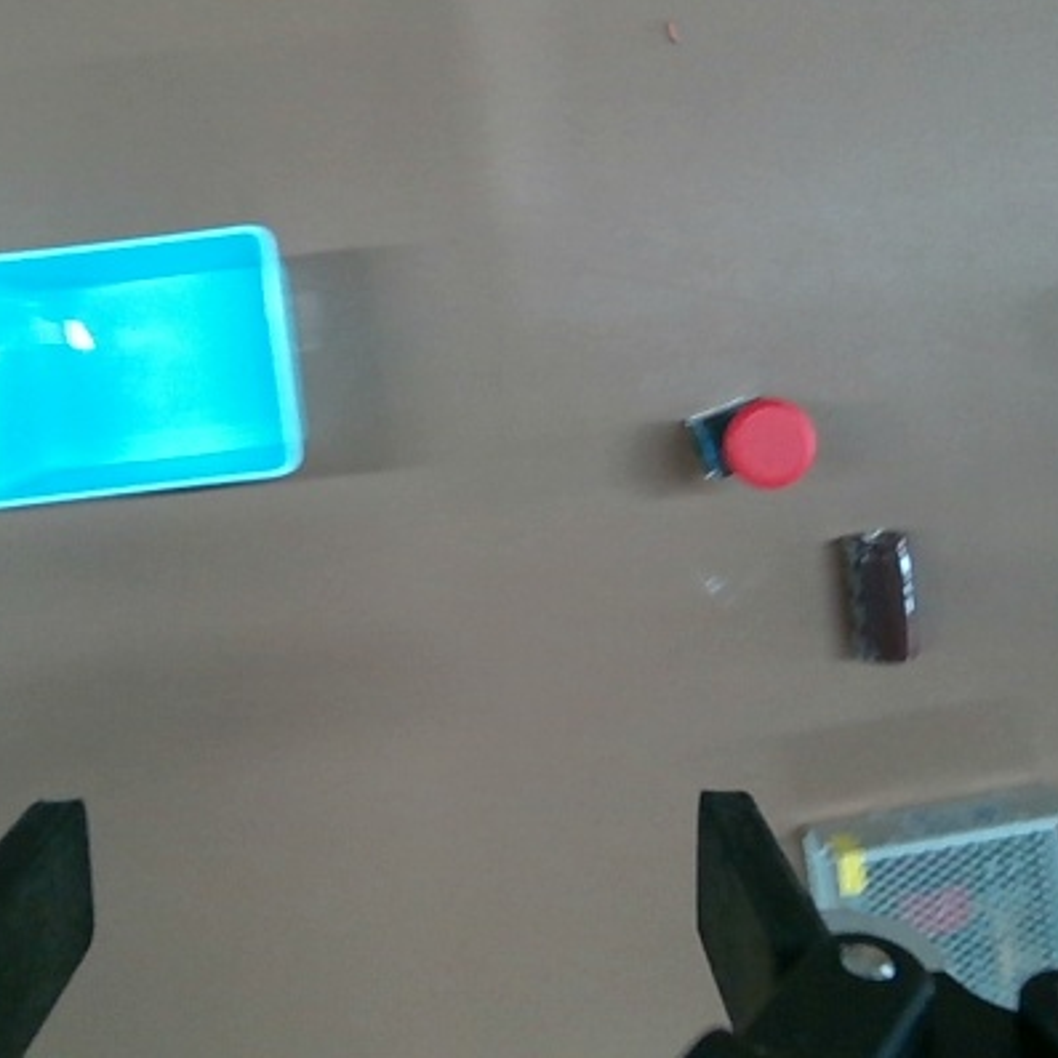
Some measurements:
Can you estimate how wide the red button at pixel (x=771, y=433) actually is? Reply in plain English.
=> The width across the red button at pixel (x=771, y=433) works out to 3.9 centimetres.
Tell me the distance from the viewpoint to the red button at pixel (x=771, y=433). Reply in plain English.
=> Seen from the camera, the red button at pixel (x=771, y=433) lies at a depth of 43.8 centimetres.
